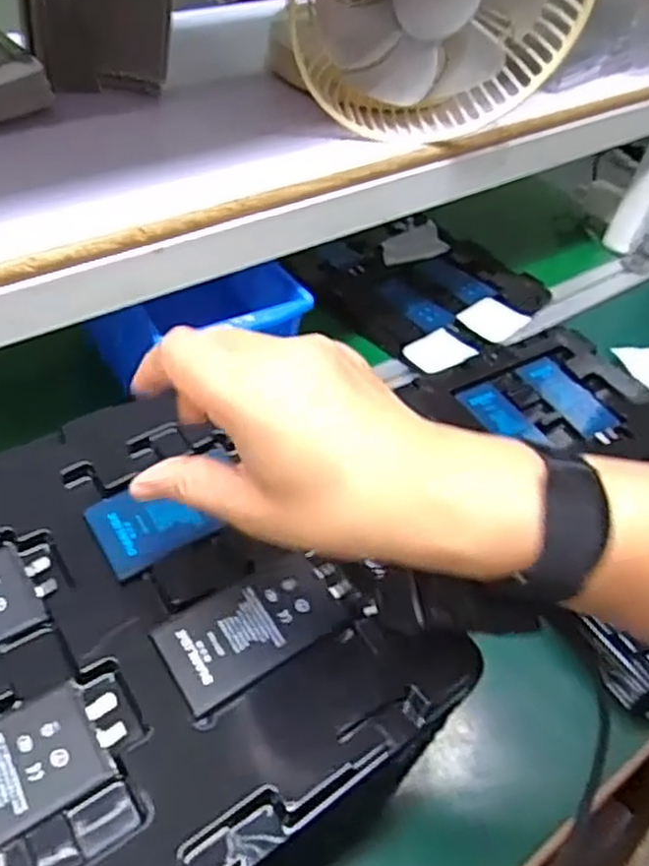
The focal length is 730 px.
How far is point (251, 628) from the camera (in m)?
0.34
